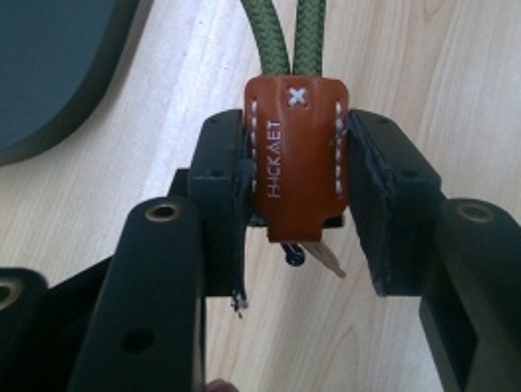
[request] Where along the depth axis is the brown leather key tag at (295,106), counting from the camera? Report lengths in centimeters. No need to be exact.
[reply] 9 cm
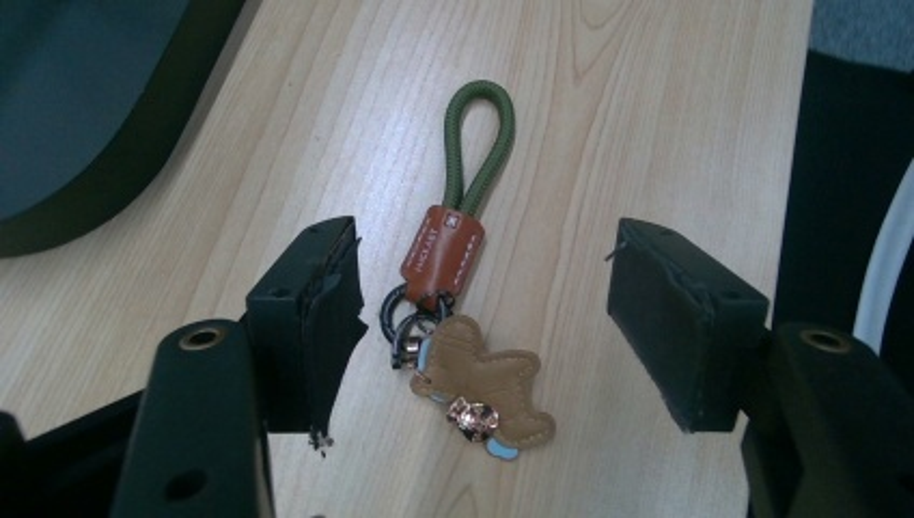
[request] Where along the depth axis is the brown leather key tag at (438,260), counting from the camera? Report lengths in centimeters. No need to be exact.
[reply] 18 cm
